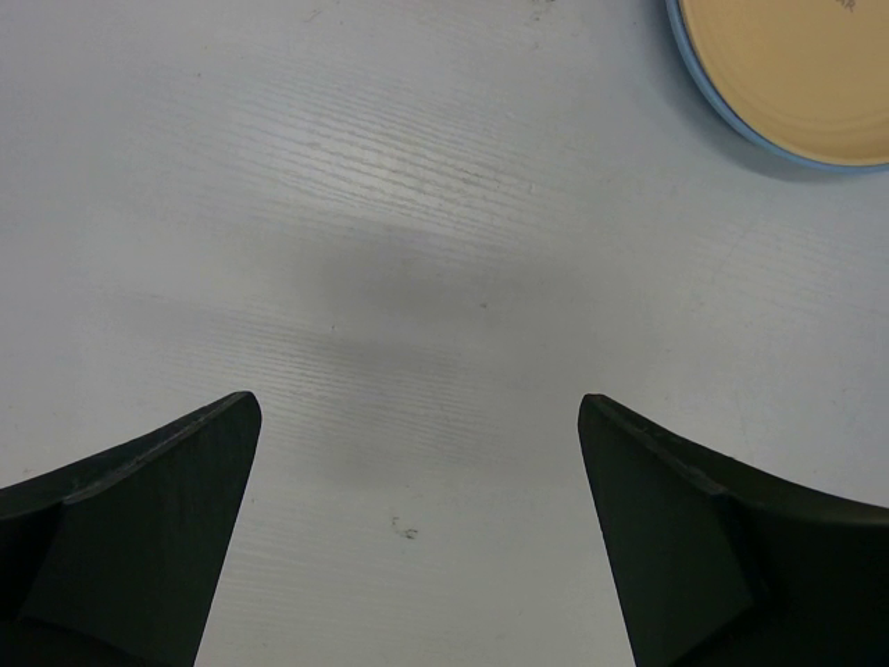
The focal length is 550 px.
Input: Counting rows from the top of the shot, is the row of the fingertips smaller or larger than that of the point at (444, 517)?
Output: smaller
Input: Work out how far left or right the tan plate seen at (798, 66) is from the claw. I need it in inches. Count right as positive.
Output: 6.8
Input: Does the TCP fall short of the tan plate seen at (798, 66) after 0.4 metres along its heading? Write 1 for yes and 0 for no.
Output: 0
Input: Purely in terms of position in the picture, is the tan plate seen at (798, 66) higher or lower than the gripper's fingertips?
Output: higher
